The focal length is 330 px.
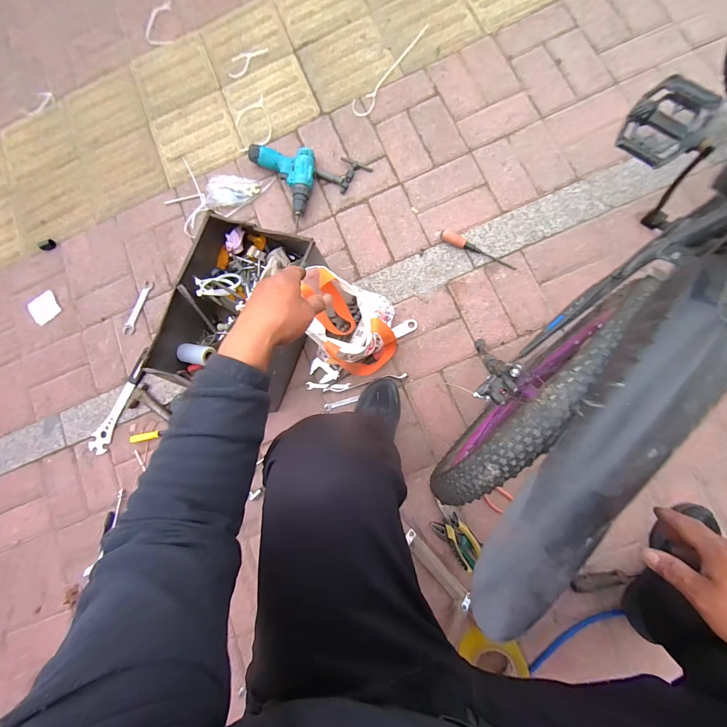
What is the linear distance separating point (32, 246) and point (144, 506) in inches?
44.12

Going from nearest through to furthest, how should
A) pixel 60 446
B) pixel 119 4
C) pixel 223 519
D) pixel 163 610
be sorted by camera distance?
pixel 163 610, pixel 223 519, pixel 60 446, pixel 119 4

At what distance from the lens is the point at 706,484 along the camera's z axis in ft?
2.27

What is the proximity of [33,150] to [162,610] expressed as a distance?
55.31 inches

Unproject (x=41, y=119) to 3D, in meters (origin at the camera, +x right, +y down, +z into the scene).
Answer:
(-0.973, -0.738, 0.987)

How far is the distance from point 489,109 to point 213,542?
1.10 meters

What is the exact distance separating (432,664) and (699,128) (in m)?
0.66

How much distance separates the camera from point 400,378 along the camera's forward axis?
800 mm

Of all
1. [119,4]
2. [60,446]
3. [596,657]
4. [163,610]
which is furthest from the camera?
[119,4]

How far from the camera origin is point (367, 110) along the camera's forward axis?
0.90 m

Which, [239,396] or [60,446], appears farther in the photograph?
[60,446]

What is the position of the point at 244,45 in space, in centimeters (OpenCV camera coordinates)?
(-34.5, -92.5, 94.8)

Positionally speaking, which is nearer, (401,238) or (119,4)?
(401,238)

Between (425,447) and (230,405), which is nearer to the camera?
(230,405)

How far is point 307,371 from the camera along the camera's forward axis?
0.84 m

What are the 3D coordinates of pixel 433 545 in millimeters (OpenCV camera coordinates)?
(159, 414, 740)

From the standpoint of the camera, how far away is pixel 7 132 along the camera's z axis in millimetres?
997

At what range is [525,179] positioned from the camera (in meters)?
0.83

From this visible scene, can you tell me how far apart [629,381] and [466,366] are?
50.4 centimetres

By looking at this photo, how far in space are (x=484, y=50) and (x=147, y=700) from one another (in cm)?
129.9

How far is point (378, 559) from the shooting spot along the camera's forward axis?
0.33 m

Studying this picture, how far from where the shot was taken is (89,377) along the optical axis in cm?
90.9

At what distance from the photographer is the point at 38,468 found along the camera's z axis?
0.88m
